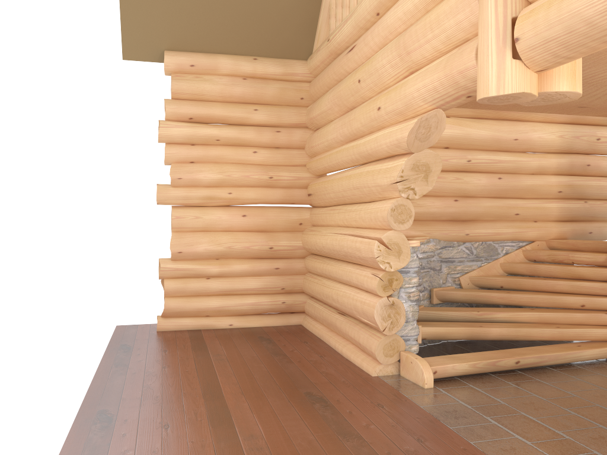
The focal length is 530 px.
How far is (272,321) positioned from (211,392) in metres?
3.39

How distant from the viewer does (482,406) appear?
4.90m

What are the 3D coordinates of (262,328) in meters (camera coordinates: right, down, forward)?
(-0.66, 1.62, 8.44)

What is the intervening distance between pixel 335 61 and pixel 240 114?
1.84 m

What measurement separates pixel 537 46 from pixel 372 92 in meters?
2.92

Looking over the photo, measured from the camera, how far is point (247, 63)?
331 inches

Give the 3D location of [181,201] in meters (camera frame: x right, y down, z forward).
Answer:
(-1.93, -0.41, 8.28)

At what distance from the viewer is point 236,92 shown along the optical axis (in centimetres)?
835

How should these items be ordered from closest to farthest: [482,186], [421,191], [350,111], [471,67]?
1. [471,67]
2. [421,191]
3. [350,111]
4. [482,186]

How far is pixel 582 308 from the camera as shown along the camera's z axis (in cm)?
681

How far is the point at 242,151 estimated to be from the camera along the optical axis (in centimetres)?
847

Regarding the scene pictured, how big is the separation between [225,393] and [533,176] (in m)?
5.45

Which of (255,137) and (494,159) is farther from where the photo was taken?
(255,137)

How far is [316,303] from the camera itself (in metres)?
8.37

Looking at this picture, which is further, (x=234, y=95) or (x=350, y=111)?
(x=234, y=95)

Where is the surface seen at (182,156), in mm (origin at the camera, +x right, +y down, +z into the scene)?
(-1899, -1110, 8234)

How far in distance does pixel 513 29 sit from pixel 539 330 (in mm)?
3965

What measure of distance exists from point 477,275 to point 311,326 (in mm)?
2618

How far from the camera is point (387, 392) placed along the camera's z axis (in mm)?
5290

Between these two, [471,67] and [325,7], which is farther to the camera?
[325,7]

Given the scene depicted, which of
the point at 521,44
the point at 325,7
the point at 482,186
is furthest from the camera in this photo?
the point at 325,7

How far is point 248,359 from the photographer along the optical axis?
6.53m

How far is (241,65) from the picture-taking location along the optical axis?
8375 mm
